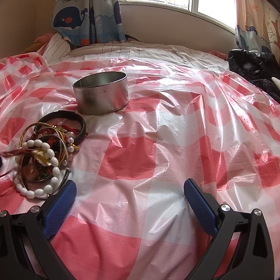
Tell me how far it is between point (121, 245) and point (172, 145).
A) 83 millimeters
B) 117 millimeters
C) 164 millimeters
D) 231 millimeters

B)

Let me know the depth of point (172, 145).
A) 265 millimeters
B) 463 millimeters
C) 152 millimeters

C)

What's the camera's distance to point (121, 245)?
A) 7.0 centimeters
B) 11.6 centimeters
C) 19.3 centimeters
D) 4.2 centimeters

A)

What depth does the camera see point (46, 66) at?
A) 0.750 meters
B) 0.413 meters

B)

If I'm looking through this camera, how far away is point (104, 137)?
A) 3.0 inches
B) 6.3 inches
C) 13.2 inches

B)

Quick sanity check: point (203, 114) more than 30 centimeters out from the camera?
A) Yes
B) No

B)

